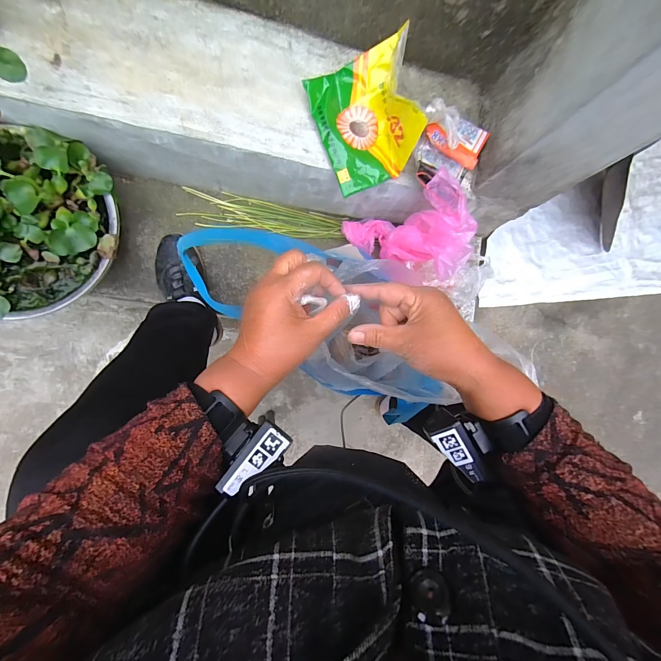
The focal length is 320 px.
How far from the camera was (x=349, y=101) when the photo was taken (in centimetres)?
59.9

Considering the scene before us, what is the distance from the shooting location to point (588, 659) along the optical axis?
13.1 centimetres

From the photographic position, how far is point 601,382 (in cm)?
106.9

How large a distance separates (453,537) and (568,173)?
64.6 centimetres

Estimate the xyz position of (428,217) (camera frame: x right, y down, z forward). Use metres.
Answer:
(0.194, -0.225, 0.630)

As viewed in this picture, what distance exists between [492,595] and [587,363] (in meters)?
1.184

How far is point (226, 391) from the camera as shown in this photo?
10.61 inches

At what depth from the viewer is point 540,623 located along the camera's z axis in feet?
0.479

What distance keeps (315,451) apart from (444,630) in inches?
9.84

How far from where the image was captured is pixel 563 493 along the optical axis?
253 millimetres

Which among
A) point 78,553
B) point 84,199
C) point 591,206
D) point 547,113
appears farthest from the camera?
point 591,206

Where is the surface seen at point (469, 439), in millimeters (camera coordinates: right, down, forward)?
(126, 98, 285)

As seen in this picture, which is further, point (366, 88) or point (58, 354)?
point (58, 354)

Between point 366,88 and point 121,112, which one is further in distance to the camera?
point 366,88

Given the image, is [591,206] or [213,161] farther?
[591,206]

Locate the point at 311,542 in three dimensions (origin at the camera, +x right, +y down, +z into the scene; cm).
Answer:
(-1.1, 12.3, 18.4)

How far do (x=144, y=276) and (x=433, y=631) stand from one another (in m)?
0.746

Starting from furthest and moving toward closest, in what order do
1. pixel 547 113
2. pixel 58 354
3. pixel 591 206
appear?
pixel 591 206 → pixel 58 354 → pixel 547 113

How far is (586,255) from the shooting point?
3.352 ft

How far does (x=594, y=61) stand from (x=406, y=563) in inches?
24.84

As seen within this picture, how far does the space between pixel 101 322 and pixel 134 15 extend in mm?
651

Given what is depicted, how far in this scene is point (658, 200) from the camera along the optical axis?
1083 mm

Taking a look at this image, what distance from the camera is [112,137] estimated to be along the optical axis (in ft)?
1.835
